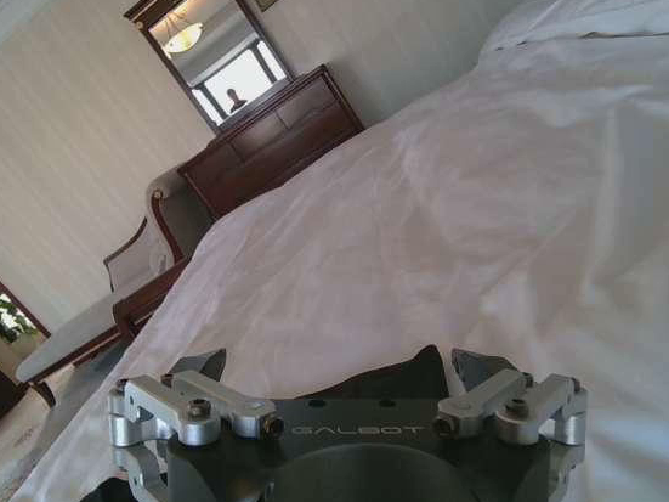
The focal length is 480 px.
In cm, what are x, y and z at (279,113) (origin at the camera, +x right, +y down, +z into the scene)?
(-33.7, -84.6, 292.3)

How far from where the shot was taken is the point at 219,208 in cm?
315.5

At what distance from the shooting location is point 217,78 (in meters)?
3.261

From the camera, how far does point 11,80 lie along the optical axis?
10.921 feet

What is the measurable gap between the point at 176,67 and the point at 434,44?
1757 mm

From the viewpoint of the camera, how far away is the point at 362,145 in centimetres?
126.8

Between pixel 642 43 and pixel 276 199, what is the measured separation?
850 mm

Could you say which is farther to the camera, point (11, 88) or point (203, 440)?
point (11, 88)

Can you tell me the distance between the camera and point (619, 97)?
1.802ft

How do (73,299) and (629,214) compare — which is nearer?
(629,214)

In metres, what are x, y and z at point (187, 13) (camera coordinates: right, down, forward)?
(-0.976, -1.575, 3.108)

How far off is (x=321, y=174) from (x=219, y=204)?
6.855ft

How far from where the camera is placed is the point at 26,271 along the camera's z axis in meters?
3.887

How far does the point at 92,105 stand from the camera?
3.383 metres

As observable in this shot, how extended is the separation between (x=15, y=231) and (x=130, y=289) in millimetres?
1339

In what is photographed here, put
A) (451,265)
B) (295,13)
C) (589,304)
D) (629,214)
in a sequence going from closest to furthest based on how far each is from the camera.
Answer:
(589,304) < (629,214) < (451,265) < (295,13)

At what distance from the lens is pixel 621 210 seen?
384mm

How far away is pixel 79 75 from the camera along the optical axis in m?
3.308

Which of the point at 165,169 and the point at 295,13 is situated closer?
the point at 295,13

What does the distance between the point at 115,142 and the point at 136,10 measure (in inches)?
37.11

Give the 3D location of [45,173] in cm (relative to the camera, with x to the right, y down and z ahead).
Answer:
(-223.1, -60.1, 357.5)

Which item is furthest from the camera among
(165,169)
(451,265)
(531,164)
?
(165,169)

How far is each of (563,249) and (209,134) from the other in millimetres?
3360
